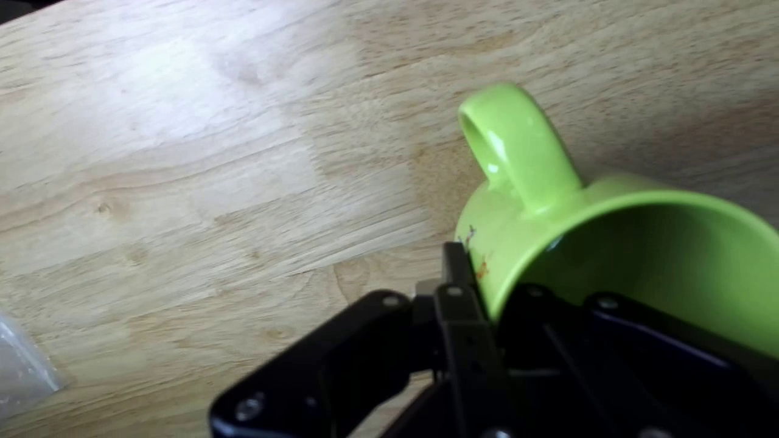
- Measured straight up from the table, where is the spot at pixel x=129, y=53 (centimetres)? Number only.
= 0.0
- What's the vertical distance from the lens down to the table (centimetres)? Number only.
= 26.1
